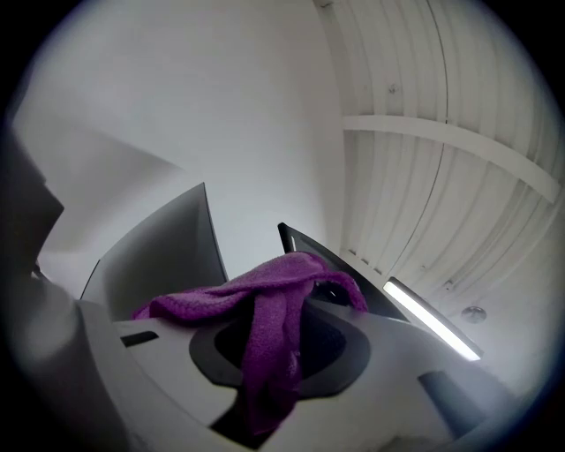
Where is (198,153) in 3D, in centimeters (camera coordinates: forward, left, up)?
(55.6, 42.7, 36.5)

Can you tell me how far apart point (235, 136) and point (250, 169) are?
204mm

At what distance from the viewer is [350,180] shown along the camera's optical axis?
1264 mm

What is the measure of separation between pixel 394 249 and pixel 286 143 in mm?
1578

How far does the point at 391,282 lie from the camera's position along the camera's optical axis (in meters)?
0.92

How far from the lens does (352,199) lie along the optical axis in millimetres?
1455

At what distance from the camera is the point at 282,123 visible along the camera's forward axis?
2.257 feet

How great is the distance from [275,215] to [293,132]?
585mm

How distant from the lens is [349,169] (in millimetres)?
1185

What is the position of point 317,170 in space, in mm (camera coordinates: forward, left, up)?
(991, -269, 433)

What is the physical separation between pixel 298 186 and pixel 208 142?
65.7 cm

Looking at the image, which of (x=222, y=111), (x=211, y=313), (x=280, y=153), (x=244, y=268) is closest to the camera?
(x=211, y=313)

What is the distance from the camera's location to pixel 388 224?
1.21 metres

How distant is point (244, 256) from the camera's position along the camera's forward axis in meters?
1.02

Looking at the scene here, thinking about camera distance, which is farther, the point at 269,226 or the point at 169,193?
the point at 269,226

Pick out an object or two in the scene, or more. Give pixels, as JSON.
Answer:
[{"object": "cloth", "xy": [264, 300]}]

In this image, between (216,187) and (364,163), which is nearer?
(216,187)

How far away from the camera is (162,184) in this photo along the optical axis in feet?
1.73
